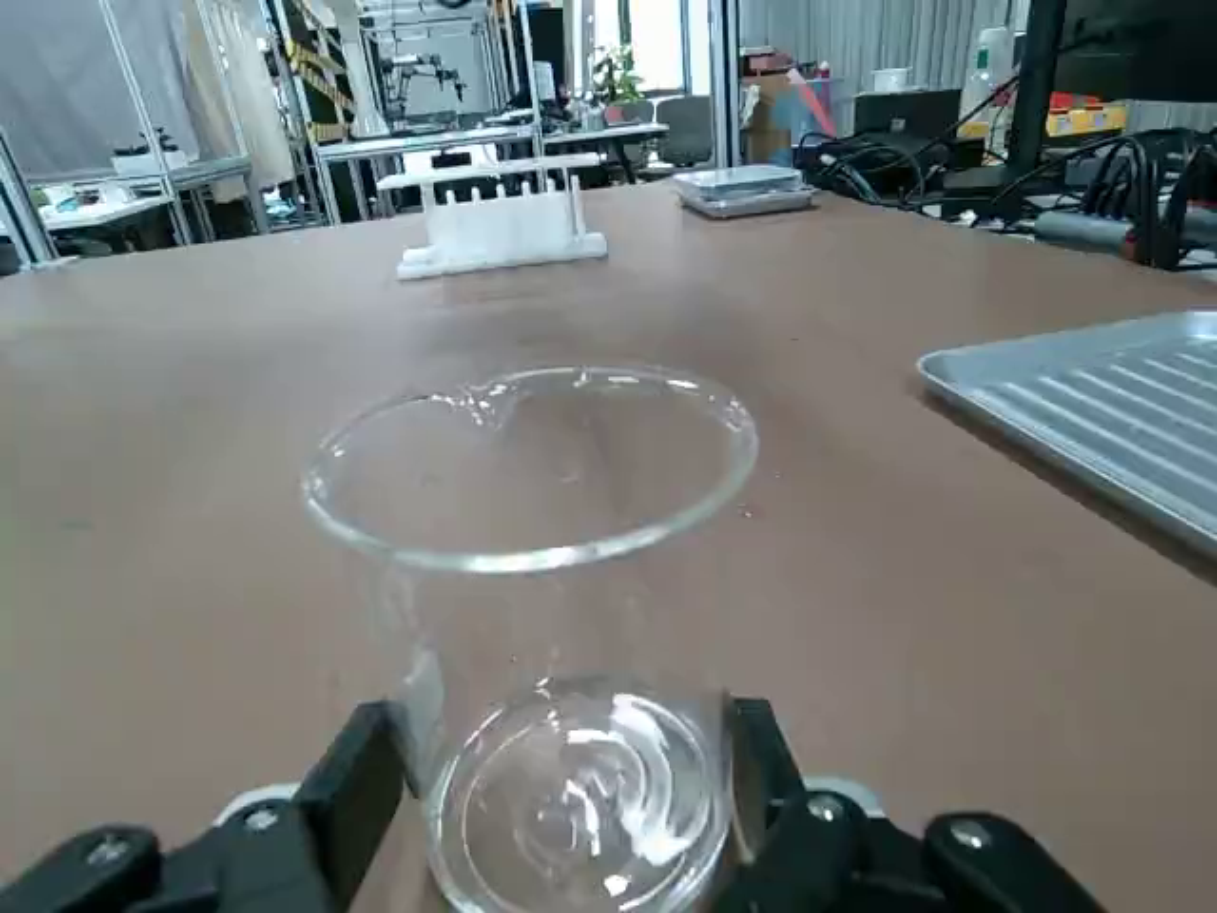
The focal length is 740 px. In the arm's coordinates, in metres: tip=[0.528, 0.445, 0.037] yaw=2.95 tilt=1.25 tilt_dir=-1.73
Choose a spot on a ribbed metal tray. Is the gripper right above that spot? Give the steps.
Ribbed metal tray: pixel (1113, 400)
Where the gripper would land: (578, 769)
Error right in the image ≈ 0.239 m
Error up in the image ≈ 0.201 m
Image right, in the arm's axes = (cos(yaw), sin(yaw)) = (cos(2.95), sin(2.95)) = (-0.982, 0.190)
Image up, in the arm's axes = (-sin(yaw), cos(yaw)) = (-0.190, -0.982)
Move = error right · image right + error up · image up = 0.239 · (-0.982, 0.190) + 0.201 · (-0.190, -0.982) = (-0.273, -0.152) m
Goal = tip + move = (0.528, 0.445) + (-0.273, -0.152) = (0.255, 0.293) m
Length of the move = √((-0.273)² + (-0.152)²) = 0.312 m
Lined up (within 0.02 m)? 0.312 ≥ 0.02, so no
